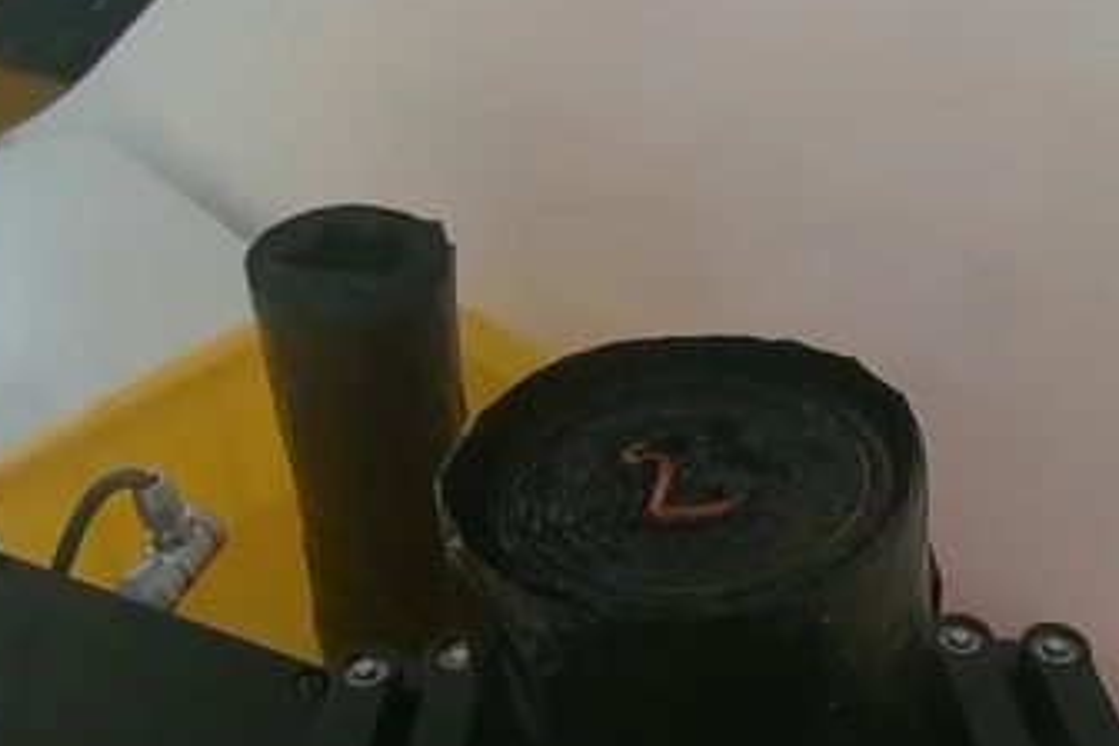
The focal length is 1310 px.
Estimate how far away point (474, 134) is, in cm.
43.9
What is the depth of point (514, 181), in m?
0.432
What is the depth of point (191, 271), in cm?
55.4
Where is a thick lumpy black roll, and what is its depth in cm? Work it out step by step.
Location: (684, 517)
Edges: (467, 588), (926, 571)
Span in the image = √((926 − 467)² + (588 − 571)²) = 459 px
Real span ≈ 4.4 cm
Distance from the camera = focal length × real span ÷ span in the image = 1310 × 4.4 ÷ 459 = 12.6 cm
